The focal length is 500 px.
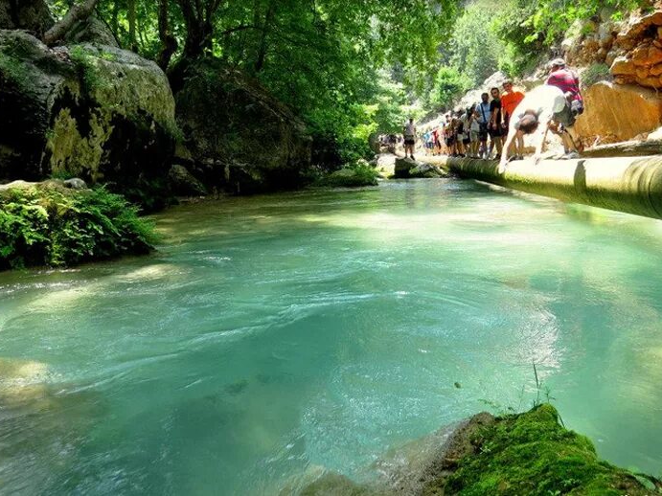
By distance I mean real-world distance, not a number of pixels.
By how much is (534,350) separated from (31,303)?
429 centimetres

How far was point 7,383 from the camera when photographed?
2946 mm

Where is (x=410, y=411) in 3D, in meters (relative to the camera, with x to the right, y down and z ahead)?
(0.40, 0.83, 2.54)

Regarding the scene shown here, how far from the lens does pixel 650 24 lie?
1739 cm

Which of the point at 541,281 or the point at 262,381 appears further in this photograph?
the point at 541,281

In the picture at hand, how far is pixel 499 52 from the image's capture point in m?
51.7

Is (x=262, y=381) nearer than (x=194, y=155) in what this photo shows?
Yes

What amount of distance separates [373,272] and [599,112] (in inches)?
735

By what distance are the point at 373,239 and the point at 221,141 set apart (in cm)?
903

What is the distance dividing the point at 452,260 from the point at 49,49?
26.8 feet

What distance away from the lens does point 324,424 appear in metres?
2.47

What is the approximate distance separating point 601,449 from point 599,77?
73.8 ft

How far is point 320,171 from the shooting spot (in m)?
19.8

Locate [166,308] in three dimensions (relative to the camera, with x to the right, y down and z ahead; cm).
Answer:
(-142, 52, 428)

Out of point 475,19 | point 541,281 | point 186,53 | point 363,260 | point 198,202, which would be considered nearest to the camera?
point 541,281

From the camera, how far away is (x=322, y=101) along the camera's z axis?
1859 cm

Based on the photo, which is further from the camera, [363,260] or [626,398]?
[363,260]

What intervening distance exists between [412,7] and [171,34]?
24.3ft

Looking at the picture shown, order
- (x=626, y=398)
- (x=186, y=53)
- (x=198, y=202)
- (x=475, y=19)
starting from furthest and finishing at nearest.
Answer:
(x=475, y=19) > (x=186, y=53) > (x=198, y=202) > (x=626, y=398)

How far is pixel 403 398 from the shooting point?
266cm

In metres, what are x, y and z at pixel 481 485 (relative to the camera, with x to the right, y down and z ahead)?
(0.46, 0.73, 1.53)

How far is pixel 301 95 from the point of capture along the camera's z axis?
1807 cm

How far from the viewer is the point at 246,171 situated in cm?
1476
